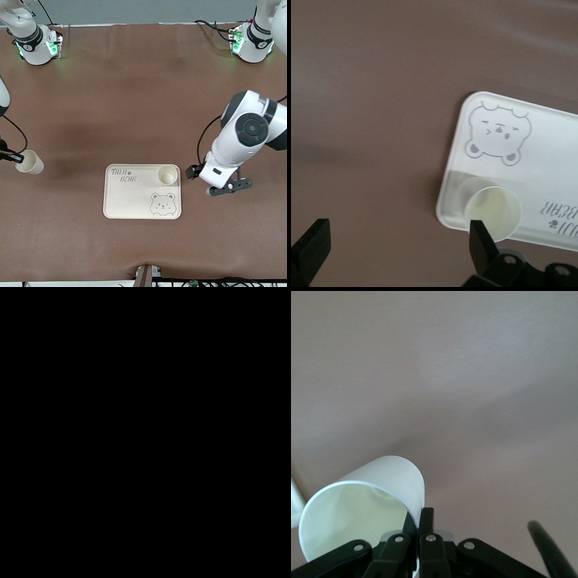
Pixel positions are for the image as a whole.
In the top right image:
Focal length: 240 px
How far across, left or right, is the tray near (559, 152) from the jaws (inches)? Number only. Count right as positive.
9.6

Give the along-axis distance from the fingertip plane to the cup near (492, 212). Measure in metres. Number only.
0.199

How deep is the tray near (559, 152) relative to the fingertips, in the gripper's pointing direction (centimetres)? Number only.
22.1

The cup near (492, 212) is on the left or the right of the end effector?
right

